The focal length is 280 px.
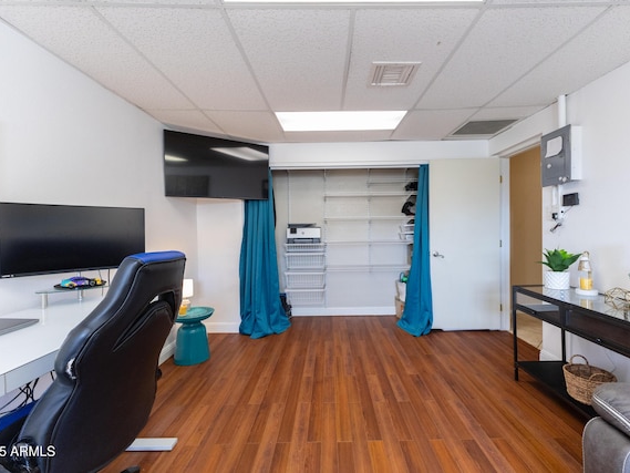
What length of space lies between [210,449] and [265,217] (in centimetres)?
231

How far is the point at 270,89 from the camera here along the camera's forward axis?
82.2 inches

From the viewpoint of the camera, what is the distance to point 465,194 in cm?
319

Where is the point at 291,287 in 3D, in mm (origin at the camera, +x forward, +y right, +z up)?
(3951, -316, -728)

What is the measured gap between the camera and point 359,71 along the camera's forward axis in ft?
6.03

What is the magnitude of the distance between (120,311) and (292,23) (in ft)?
4.96

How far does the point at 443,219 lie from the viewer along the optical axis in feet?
10.6

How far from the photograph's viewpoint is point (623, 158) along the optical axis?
1703 millimetres

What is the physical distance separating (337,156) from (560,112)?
212 cm

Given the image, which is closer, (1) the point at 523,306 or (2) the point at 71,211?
(2) the point at 71,211

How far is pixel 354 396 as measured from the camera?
6.62 ft

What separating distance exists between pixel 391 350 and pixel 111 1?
318 cm

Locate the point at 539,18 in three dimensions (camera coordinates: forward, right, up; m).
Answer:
(1.33, 1.15, 1.11)

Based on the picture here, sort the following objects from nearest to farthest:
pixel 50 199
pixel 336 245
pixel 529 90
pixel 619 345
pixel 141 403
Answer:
pixel 141 403 → pixel 619 345 → pixel 50 199 → pixel 529 90 → pixel 336 245

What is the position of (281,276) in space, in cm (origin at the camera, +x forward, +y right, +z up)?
(401, -46, -58)

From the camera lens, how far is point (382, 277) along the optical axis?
3.94 metres

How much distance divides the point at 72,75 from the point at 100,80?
0.57 ft

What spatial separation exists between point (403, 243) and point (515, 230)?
2097 mm

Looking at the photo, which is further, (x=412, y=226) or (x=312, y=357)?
(x=412, y=226)

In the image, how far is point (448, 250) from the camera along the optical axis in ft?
10.5

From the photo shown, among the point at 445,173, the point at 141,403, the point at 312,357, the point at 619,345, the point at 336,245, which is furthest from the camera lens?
the point at 336,245

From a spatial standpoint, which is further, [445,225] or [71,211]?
[445,225]

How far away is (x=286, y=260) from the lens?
395 centimetres
